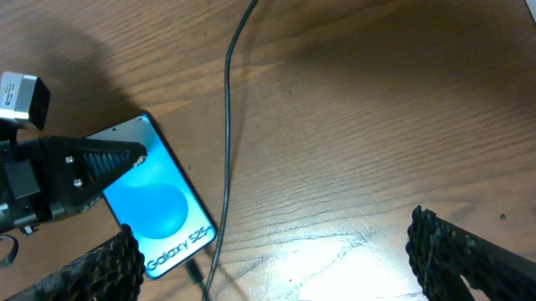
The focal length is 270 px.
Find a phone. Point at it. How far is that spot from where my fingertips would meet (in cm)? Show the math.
Where the fingertips would meet: at (264, 248), depth: about 9.5 cm
Phone: at (152, 197), depth: about 28.6 cm
Forward = object depth - fingertip depth = 28.6 - 9.5 = 19.1 cm
Right of the fingertips: about -12.0 cm
Down from the fingertips: about 1.6 cm
Distance = sqrt(forward^2 + right^2 + down^2) = sqrt(19.1^2 + (-12.0)^2 + 1.6^2) = 22.6 cm
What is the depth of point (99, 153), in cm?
24.3
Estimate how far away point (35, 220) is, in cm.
20.2
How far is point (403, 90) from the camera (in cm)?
24.3
